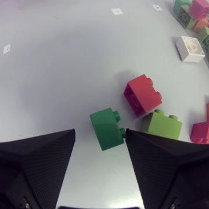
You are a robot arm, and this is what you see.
**Question:** is the dark green brick at (107,129) over 0.9 cm wide
**Answer:** yes

**Question:** Checking: how far is the lime brick at (161,124) from my camera right now?
**Answer:** 10.3 cm

**Question:** Could you tell me how long the dark green brick at (107,129) is in the real world?
**Answer:** 3.4 cm

**Question:** From the camera, how far is the red brick at (143,94)?
**Answer:** 11.1 cm

